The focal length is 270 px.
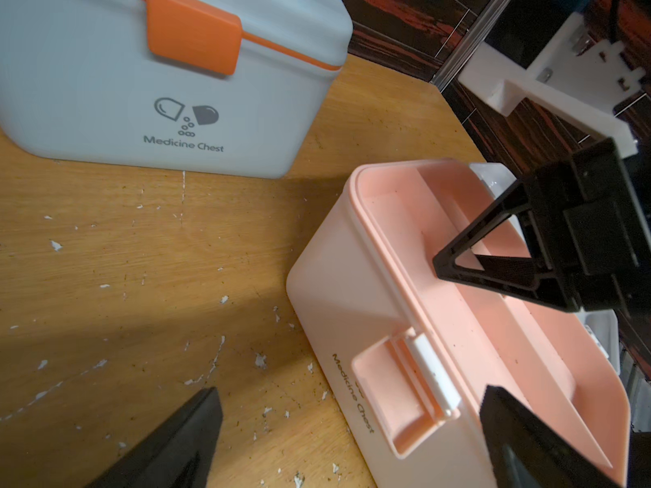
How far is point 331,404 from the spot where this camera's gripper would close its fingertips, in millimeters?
142

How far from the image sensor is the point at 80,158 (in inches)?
8.64

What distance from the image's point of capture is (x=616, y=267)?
0.364 ft

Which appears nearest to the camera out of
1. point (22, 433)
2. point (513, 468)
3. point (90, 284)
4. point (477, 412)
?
point (513, 468)

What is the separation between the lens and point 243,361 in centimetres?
20.7

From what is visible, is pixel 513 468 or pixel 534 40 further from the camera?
pixel 534 40

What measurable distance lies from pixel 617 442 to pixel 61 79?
0.407m

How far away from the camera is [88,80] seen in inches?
6.87

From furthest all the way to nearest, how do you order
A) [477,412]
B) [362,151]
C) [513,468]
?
[362,151] → [477,412] → [513,468]

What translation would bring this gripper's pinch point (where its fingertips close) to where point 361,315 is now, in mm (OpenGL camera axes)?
(15, 11, -69)

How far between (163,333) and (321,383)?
0.399 feet

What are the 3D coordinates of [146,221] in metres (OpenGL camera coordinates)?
(-0.138, 0.016, -0.225)

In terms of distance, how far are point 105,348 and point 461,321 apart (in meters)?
0.234

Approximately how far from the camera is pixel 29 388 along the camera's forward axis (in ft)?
0.516

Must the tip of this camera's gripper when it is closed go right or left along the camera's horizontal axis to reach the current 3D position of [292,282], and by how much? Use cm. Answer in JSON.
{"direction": "left", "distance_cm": 3.3}

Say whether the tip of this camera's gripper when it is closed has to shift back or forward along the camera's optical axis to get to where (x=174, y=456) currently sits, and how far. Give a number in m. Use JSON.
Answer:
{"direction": "back", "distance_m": 0.030}

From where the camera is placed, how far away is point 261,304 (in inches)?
9.16

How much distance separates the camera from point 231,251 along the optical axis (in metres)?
0.244

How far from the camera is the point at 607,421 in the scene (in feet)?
0.582

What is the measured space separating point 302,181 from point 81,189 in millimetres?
189

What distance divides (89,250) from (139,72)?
11.5 cm

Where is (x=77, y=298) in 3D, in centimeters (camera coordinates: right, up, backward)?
(-15.5, -3.2, -18.4)

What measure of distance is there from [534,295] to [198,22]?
0.759 feet

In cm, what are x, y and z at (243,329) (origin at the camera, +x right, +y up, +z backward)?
(-6.3, -6.2, -21.7)

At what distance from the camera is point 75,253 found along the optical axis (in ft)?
0.641

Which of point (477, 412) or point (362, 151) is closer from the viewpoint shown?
point (477, 412)

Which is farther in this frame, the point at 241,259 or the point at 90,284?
the point at 241,259
